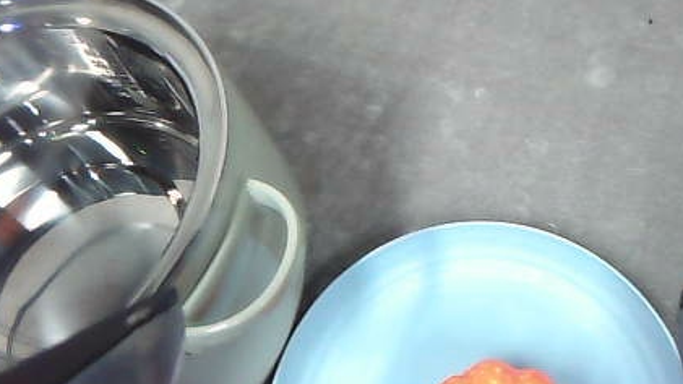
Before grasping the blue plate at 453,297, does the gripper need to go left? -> No.
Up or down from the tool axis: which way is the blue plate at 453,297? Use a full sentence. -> To aim directly at the blue plate at 453,297, the end effector must shift, in its own frame, down.
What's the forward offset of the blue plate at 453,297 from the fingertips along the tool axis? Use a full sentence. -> The blue plate at 453,297 lies ahead of the gripper tips, along the gripper axis, by 22.2 cm.
